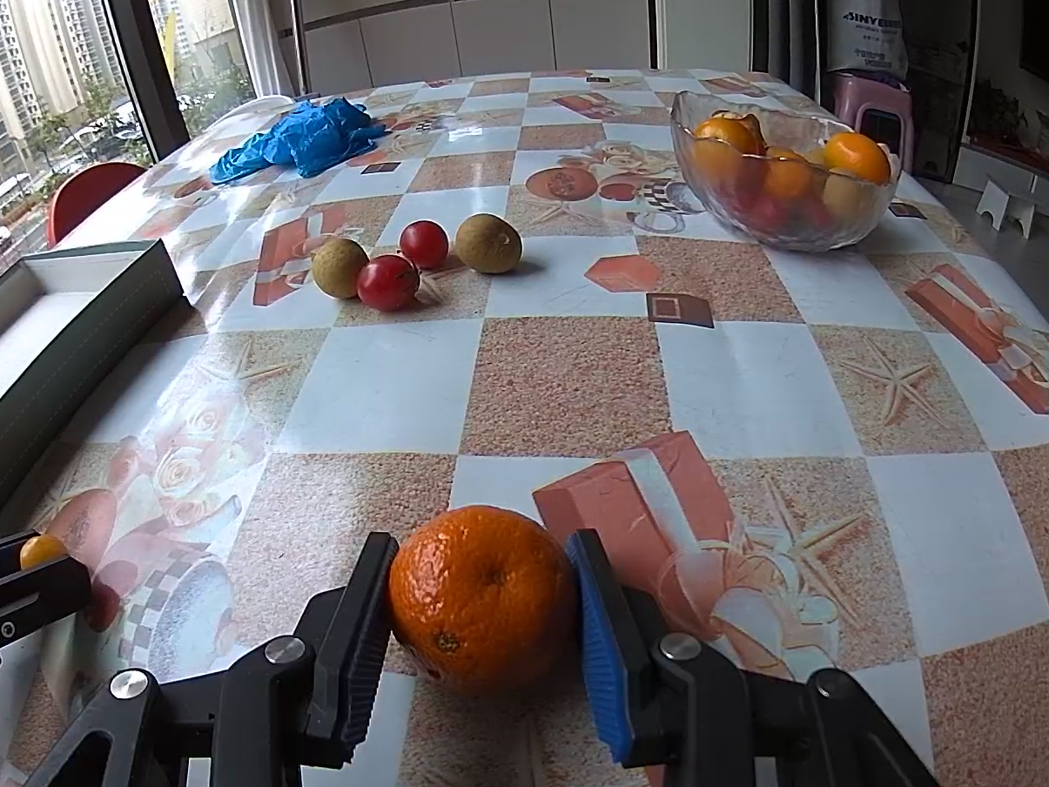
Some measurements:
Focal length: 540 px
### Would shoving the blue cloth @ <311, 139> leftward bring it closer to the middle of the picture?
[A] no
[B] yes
[A]

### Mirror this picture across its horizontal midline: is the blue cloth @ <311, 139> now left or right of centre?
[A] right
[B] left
[B]

